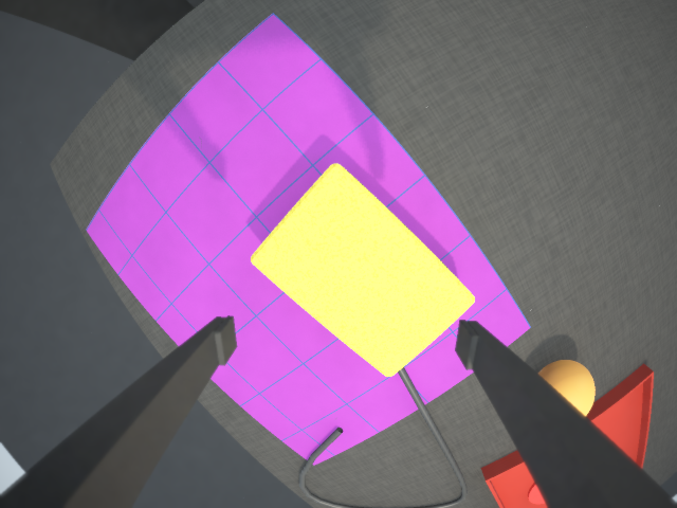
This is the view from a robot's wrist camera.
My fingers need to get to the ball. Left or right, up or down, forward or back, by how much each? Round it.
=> 6 inches right, 3 inches down and 2 inches forward
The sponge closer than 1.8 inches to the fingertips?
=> Nope
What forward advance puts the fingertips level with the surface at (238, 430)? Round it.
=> 4 inches
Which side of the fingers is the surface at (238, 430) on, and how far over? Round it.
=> 4 inches left
